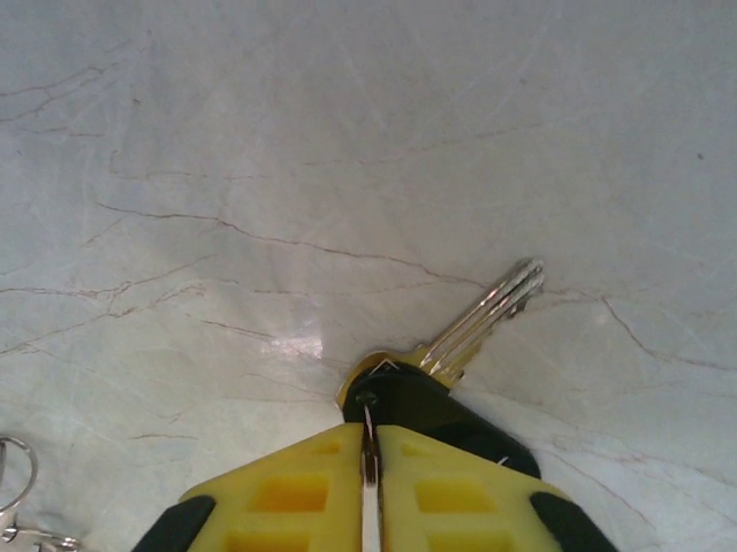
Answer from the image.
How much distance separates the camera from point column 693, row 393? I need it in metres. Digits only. 0.089
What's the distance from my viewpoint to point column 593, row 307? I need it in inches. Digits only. 3.4
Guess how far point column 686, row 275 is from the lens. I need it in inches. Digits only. 3.2
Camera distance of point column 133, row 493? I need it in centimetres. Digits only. 12.4
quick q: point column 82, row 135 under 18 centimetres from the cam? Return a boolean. True
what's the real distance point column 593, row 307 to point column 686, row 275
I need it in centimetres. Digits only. 1.7
